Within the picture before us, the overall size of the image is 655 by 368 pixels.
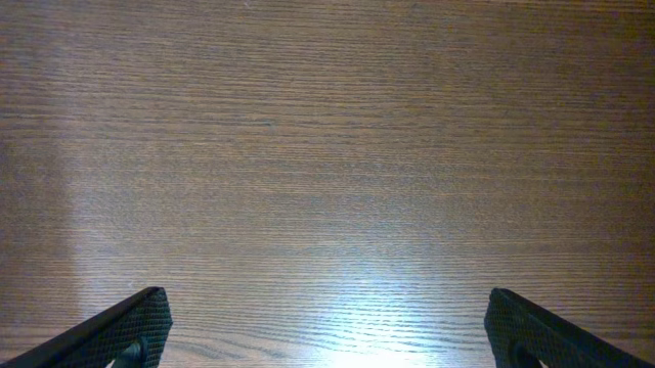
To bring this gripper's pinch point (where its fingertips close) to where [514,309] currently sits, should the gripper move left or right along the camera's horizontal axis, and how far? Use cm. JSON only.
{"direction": "right", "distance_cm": 4.7}

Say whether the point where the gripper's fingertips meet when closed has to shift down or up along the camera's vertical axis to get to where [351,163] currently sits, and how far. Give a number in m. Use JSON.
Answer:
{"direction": "up", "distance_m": 0.049}

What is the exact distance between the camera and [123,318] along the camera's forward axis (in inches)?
2.93

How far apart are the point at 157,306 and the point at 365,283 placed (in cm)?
19.4

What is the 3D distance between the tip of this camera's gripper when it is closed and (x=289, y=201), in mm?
157

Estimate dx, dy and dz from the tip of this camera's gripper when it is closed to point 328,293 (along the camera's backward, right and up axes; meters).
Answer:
(-0.165, 0.003, -0.052)

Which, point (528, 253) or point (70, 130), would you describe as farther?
point (528, 253)

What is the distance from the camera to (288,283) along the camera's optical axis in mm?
257

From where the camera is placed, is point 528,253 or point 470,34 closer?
point 470,34

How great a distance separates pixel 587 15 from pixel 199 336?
38.2 cm

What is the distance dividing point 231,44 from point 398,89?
0.122m

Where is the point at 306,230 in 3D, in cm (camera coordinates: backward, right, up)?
(-25.2, -1.4, -3.6)

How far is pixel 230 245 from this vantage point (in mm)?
250

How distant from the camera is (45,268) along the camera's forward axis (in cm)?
24.4

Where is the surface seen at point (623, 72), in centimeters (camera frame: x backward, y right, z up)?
(-25.0, 22.8, 8.4)

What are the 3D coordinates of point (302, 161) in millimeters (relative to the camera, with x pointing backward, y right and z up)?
(-244, -16, 16)

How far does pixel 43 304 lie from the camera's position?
24.8 centimetres

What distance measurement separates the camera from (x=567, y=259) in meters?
0.269

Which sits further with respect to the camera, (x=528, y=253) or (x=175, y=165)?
(x=528, y=253)

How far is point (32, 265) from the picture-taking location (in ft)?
0.797

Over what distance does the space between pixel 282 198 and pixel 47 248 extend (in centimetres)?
17.7

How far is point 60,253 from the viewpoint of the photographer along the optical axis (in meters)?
0.243

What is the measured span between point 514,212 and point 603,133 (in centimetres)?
9.2

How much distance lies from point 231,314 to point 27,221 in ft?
0.534

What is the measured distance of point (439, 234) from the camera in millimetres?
259
